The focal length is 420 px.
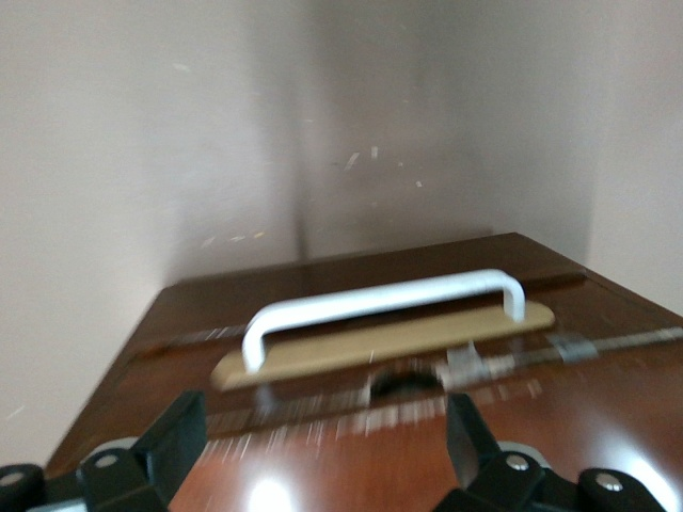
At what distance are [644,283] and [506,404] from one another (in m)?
0.358

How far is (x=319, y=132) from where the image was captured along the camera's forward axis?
1.136ft

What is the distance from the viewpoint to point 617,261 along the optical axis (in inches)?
17.20

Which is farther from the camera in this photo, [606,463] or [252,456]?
[606,463]

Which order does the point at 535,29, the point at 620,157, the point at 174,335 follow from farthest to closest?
1. the point at 620,157
2. the point at 535,29
3. the point at 174,335

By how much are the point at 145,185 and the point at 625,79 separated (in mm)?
432

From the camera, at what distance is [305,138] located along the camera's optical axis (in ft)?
1.136

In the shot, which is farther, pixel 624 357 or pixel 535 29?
pixel 535 29

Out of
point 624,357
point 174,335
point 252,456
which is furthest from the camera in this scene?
point 174,335

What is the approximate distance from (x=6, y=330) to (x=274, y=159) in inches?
11.07

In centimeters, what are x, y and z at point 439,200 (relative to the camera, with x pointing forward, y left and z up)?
(38.3, -8.7, 5.6)

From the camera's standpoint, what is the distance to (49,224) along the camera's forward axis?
0.338 m

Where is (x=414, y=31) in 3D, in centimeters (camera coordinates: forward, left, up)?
(33.1, -5.6, 18.5)

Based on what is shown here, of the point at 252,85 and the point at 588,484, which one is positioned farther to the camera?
the point at 252,85

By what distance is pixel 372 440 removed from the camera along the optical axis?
0.196 metres

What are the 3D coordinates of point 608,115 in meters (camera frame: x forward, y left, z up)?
(0.380, -0.245, 0.134)

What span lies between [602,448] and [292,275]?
24.4 centimetres

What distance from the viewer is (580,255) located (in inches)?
16.83

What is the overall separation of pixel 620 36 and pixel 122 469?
46.2 cm

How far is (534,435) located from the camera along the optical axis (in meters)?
0.210

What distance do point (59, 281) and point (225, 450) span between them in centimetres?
26.5

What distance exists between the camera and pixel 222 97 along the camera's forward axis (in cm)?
32.6

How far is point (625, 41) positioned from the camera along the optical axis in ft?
1.179
